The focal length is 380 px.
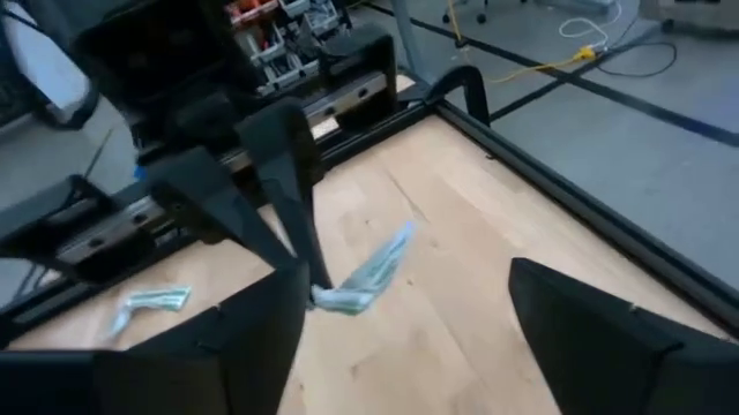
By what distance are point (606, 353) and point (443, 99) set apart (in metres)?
0.538

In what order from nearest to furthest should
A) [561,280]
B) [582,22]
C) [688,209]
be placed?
[561,280], [688,209], [582,22]

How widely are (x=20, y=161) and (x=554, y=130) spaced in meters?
5.569

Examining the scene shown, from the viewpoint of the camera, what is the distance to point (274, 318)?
0.259ft

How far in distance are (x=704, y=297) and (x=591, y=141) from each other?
1.604m

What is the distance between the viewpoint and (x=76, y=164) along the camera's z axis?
3.623m

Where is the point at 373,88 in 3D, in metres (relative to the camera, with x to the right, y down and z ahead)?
(0.002, -0.062, 0.189)

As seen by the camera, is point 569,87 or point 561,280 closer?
point 561,280

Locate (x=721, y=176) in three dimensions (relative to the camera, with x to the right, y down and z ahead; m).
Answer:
(1.217, -0.118, 1.285)

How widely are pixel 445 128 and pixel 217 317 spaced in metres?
0.512

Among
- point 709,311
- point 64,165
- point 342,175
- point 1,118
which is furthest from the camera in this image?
point 1,118

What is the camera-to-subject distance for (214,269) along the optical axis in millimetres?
501

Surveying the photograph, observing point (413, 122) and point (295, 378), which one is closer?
point (295, 378)

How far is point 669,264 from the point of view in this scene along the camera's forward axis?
0.915ft

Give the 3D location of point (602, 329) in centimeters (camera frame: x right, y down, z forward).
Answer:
(4.3, 2.2, 6.9)

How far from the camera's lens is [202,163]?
14.9cm

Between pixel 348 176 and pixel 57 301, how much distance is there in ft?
1.565

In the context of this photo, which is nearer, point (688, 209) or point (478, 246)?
point (478, 246)

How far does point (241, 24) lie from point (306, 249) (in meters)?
2.142

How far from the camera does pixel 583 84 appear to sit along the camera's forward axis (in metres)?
1.942

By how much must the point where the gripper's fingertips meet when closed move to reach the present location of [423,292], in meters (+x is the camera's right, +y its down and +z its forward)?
(0.040, 0.060, 0.251)

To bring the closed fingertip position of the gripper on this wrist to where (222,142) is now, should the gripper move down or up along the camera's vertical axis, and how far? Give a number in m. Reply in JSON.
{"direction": "up", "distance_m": 0.050}

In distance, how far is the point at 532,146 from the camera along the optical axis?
174.2 centimetres

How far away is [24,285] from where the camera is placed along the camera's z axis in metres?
2.422

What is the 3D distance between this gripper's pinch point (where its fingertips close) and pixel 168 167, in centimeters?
10.4

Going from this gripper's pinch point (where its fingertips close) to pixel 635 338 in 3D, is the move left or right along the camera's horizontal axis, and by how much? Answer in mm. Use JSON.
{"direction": "right", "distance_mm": 33}

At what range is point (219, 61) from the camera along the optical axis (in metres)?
0.166
